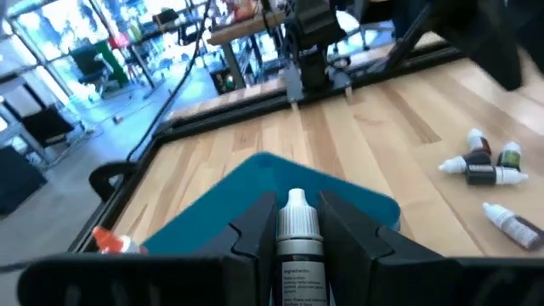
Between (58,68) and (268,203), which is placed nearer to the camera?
(268,203)

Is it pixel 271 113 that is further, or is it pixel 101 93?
pixel 101 93

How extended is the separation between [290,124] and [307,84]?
0.325ft

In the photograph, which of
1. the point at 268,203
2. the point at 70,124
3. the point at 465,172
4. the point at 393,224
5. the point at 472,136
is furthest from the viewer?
the point at 70,124

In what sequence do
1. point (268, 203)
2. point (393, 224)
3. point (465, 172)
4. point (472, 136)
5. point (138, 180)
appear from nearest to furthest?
1. point (268, 203)
2. point (393, 224)
3. point (465, 172)
4. point (472, 136)
5. point (138, 180)

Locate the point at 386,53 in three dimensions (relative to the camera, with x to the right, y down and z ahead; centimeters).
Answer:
(23.9, -21.8, 58.2)

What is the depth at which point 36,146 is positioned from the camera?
3.15m

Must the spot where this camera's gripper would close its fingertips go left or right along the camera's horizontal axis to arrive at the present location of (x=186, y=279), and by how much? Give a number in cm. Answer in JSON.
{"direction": "left", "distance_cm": 2.1}

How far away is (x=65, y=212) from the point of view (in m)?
2.23

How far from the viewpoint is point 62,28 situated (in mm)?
3812

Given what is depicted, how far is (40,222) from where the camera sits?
2214 mm

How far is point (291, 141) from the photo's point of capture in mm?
459

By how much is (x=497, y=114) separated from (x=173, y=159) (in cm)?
52.4

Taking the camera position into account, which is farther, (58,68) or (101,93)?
(101,93)

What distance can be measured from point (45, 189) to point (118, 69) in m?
2.30

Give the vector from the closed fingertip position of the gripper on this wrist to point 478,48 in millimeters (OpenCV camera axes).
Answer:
(122, -89, 66)

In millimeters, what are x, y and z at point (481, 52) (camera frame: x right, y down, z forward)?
(134, -66, 175)

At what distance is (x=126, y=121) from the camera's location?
360.4 centimetres

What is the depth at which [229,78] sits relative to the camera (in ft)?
7.65

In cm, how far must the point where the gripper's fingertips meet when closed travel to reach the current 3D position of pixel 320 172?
16.6

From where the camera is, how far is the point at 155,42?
4186 millimetres

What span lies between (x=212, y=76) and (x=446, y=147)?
2342mm

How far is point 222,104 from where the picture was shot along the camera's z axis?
0.67m

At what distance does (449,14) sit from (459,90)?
0.949 ft

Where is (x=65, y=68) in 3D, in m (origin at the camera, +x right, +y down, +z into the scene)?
(-3.078, -1.287, 4.016)

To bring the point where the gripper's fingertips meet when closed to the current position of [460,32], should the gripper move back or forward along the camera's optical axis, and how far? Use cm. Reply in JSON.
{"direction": "forward", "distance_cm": 7.8}

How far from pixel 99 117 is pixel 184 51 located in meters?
1.59
